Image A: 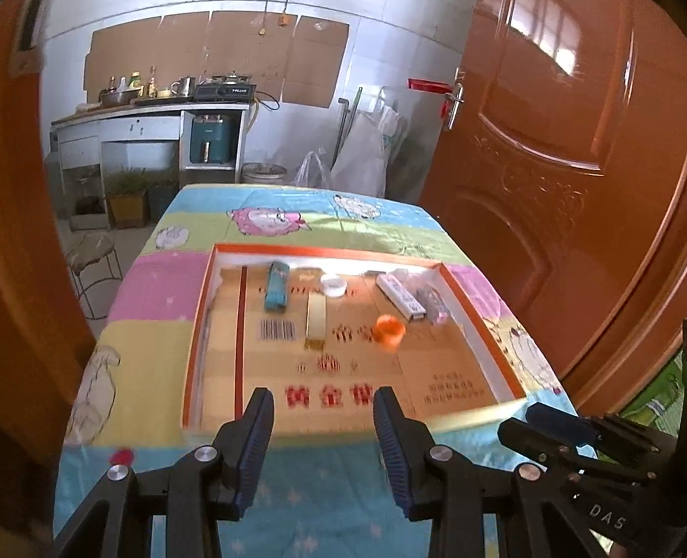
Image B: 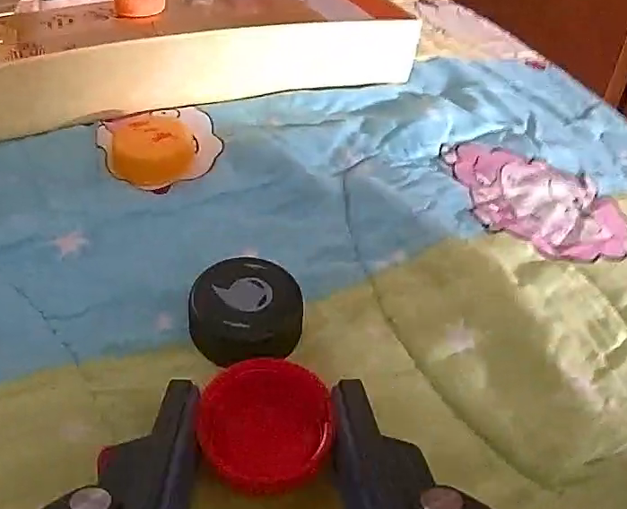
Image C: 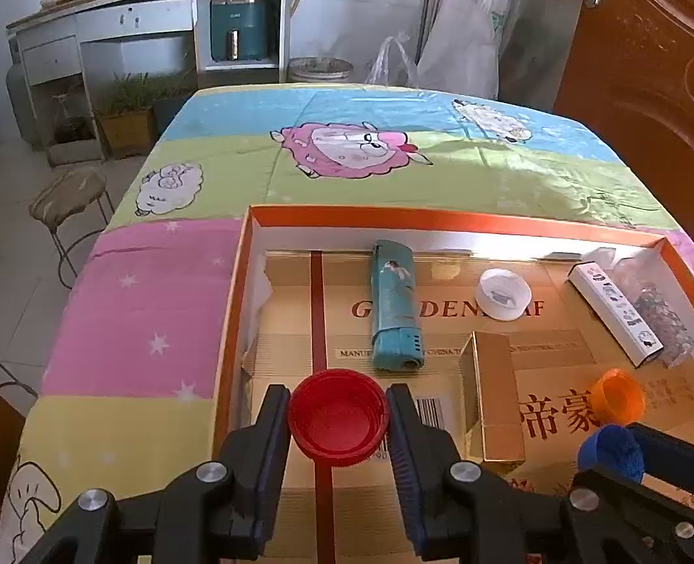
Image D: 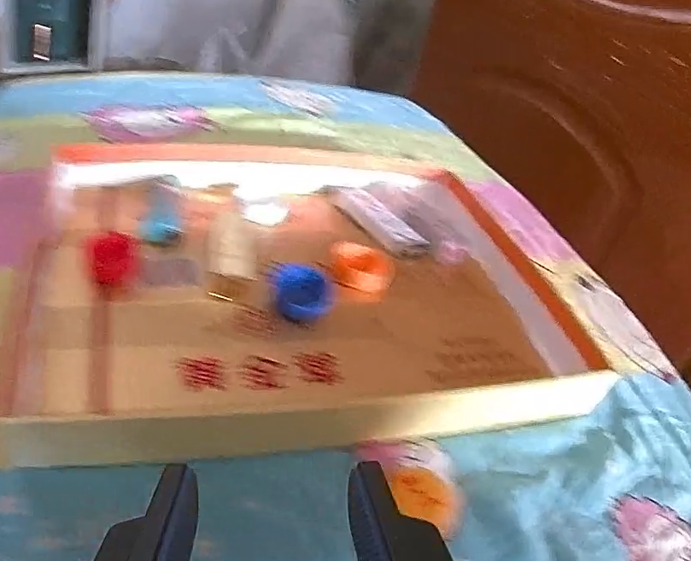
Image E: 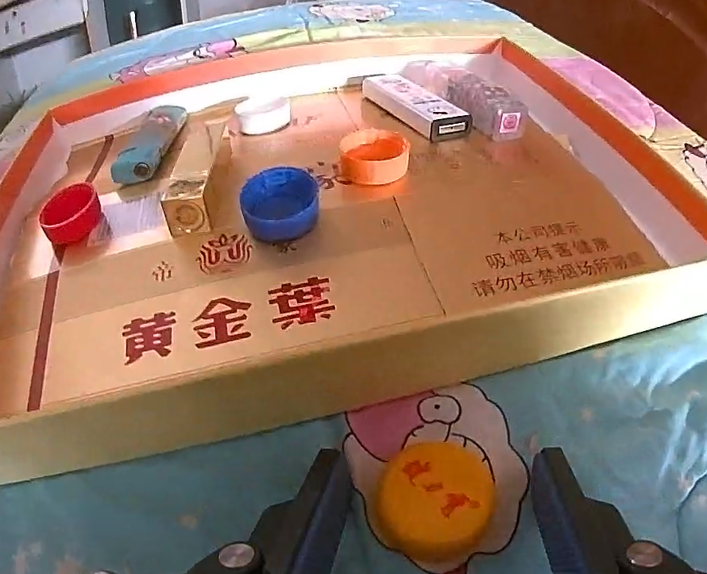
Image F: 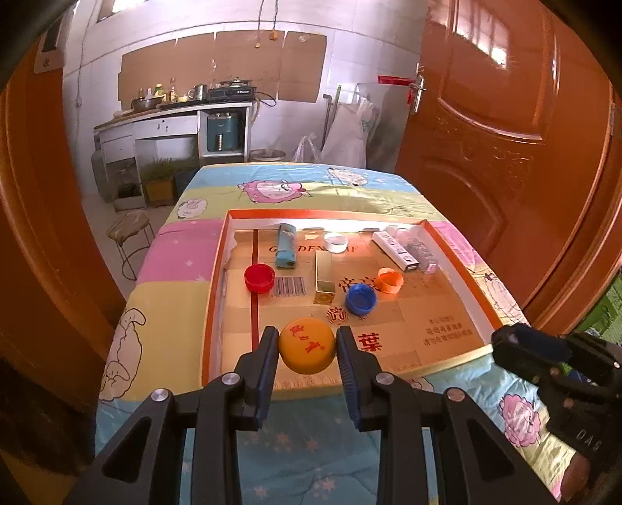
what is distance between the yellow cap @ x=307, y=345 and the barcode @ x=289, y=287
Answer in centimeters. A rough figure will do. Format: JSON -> {"value_cm": 13}
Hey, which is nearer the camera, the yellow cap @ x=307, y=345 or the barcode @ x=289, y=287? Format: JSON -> {"value": "yellow cap"}
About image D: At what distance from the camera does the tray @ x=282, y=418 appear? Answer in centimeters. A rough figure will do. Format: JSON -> {"value_cm": 19}
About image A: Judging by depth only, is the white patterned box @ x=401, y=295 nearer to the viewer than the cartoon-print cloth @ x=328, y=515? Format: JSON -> {"value": false}
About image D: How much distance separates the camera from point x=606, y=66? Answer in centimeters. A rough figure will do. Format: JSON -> {"value_cm": 66}
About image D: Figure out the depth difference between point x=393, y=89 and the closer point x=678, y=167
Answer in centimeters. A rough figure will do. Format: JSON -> {"value_cm": 102}
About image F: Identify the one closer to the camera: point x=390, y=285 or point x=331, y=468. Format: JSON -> {"value": "point x=331, y=468"}
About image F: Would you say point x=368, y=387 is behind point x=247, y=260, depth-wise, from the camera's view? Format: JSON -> {"value": false}
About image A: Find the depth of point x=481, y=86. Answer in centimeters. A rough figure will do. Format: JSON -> {"value_cm": 77}
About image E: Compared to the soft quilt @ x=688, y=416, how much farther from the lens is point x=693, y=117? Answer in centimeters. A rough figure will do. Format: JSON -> {"value_cm": 39}
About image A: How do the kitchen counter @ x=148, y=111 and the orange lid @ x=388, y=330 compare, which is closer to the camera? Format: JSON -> {"value": "orange lid"}
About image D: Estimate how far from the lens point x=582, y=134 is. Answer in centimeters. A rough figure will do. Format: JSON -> {"value_cm": 72}
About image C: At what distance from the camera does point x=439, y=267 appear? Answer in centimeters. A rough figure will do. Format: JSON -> {"value_cm": 23}
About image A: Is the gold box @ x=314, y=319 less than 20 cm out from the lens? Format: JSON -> {"value": false}
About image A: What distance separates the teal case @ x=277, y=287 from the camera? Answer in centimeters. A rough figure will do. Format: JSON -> {"value_cm": 31}
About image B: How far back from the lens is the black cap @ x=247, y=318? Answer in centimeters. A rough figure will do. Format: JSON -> {"value_cm": 13}
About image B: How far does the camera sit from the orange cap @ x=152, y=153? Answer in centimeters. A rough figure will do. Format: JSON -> {"value_cm": 18}
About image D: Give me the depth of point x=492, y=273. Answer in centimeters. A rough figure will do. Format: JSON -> {"value_cm": 36}
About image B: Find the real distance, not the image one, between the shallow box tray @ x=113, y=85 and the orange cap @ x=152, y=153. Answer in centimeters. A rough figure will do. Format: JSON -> {"value_cm": 5}
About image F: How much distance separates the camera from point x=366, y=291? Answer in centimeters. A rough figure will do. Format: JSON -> {"value_cm": 23}
